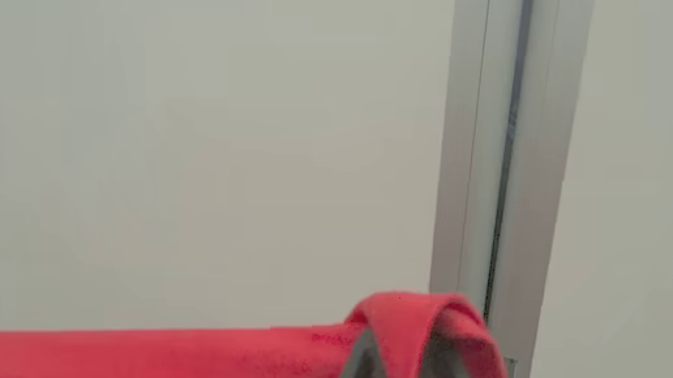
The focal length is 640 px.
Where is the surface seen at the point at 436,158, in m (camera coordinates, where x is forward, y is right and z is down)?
(0.386, 0.059, -0.018)

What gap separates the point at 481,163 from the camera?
1.235 feet

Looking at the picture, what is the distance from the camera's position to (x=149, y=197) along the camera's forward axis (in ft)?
1.561

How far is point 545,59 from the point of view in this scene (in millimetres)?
360

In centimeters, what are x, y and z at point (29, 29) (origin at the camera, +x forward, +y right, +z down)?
(49.9, -21.7, -11.1)

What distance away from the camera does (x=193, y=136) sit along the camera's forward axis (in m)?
0.454

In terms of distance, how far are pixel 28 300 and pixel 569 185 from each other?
1.422 ft

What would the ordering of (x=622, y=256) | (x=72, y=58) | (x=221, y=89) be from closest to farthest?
(x=622, y=256) → (x=221, y=89) → (x=72, y=58)

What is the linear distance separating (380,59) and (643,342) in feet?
0.744

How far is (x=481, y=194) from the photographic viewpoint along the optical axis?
379 mm

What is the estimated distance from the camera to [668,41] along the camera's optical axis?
332mm

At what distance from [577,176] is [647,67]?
0.067 metres

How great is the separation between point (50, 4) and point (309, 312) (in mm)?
280

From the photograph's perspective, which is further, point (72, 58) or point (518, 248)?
point (72, 58)

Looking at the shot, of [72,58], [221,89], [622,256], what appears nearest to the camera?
[622,256]

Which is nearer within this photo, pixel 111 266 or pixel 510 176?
pixel 510 176

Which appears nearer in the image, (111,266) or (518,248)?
(518,248)

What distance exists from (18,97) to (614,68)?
417 millimetres

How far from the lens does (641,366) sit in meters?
0.355

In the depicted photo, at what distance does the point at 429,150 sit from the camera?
387 mm

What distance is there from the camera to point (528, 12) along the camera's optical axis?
0.359 metres

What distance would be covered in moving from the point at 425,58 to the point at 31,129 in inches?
12.11

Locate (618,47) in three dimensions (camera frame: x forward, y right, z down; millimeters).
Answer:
(343, 149, -75)
